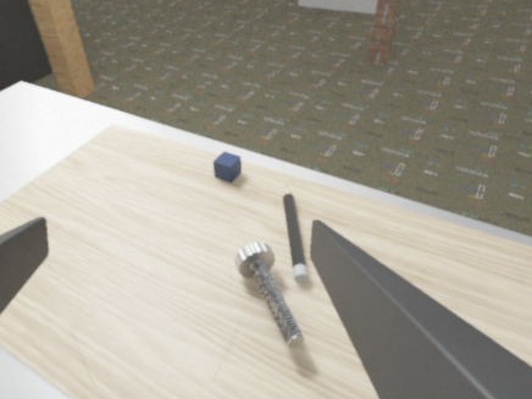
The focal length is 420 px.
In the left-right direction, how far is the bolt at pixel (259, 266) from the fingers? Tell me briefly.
Approximately 0.044 meters to the right.
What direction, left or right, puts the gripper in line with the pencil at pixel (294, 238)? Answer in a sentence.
For the pencil at pixel (294, 238), it's right.
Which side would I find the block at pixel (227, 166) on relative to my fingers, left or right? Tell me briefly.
Right, that's it.
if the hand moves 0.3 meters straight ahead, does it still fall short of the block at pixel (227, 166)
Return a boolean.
false
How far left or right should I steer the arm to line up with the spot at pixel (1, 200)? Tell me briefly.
Approximately 0.192 meters to the left.
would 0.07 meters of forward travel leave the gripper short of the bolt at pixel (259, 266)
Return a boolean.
true
